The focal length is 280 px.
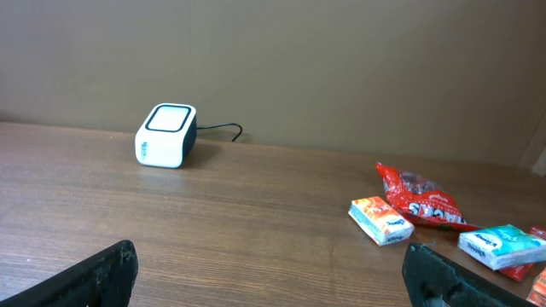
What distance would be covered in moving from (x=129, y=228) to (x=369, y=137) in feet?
1.623

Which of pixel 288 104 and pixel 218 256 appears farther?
pixel 288 104

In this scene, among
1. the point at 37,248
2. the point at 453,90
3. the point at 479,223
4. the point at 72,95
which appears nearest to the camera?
the point at 37,248

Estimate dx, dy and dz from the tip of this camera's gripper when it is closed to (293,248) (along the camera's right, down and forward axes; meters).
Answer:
(0.029, 0.086, 0.254)

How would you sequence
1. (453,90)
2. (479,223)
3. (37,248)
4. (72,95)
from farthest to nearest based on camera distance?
(72,95), (453,90), (479,223), (37,248)

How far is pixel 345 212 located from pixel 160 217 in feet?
0.891

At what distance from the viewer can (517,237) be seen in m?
0.350

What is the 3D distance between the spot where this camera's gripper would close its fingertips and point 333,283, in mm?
247

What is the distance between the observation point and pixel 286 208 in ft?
1.391

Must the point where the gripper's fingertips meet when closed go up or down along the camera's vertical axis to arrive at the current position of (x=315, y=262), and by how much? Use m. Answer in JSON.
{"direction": "down", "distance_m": 0.096}

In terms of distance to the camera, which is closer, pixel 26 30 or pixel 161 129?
pixel 161 129

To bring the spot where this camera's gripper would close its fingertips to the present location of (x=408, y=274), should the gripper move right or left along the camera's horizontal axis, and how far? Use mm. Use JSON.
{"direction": "right", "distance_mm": 46}

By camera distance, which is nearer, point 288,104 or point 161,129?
point 161,129

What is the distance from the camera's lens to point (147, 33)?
557 mm

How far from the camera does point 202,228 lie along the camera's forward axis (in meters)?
0.371

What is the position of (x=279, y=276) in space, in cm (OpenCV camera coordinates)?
(1.0, 13.9, 30.9)

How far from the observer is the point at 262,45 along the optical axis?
1.805 feet

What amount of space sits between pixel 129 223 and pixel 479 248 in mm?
451

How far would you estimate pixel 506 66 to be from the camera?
53.0cm

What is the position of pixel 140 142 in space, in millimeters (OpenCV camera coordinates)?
(-233, -18, 494)

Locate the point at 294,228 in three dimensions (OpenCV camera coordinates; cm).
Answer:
(3.4, 10.5, 38.3)

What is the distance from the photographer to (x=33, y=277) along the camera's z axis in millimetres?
288

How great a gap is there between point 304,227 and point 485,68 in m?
0.480

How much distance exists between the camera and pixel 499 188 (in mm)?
522

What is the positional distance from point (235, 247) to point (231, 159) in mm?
239

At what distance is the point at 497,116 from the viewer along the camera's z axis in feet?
1.866

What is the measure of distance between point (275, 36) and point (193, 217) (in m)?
0.372
